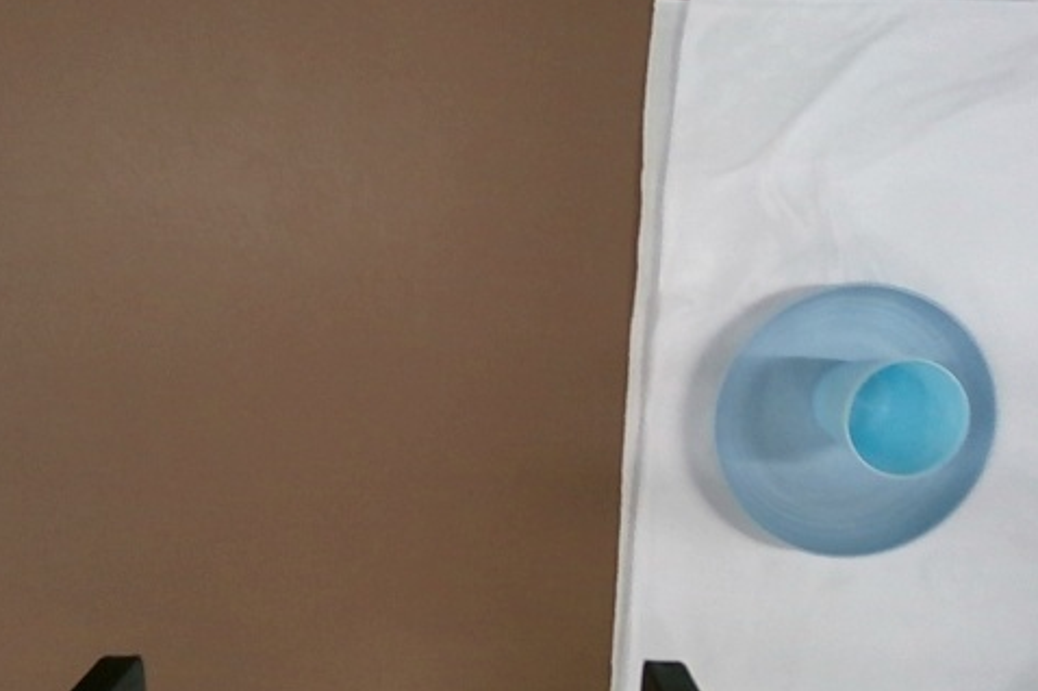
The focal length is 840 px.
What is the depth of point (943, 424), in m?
0.55
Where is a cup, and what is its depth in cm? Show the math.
Pixel: (900, 413)
Edge pixels: (891, 361), (891, 474)
Size in the image = 474 - 361 = 113 px
Actual size ≈ 7.7 cm
Distance = focal length · actual size / size in the image = 840 · 7.7 / 113 = 57.2 cm
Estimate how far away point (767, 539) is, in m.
0.63
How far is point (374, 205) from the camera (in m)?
0.61
